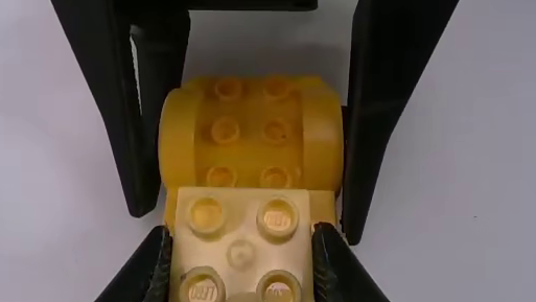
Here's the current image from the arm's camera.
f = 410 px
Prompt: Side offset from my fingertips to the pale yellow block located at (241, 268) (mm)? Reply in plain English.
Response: The left/right gap between the gripper fingers and the pale yellow block located at (241, 268) measures 2 millimeters to the right.

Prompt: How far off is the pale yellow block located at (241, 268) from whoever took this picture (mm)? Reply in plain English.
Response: The distance from the camera to the pale yellow block located at (241, 268) is 88 millimeters.

